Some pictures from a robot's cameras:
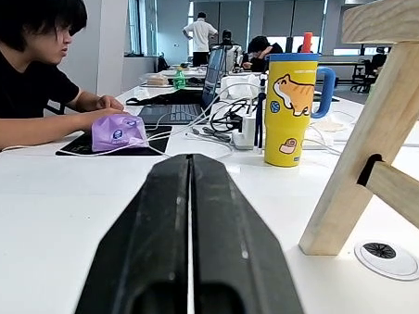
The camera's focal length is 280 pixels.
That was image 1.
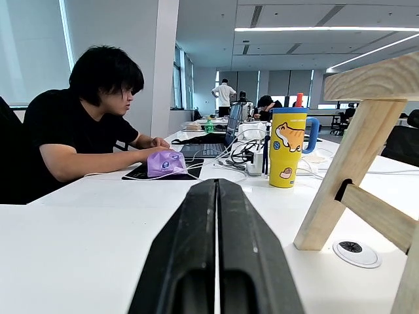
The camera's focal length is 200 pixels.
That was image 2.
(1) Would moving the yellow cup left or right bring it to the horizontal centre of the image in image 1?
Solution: left
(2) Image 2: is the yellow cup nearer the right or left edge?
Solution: right
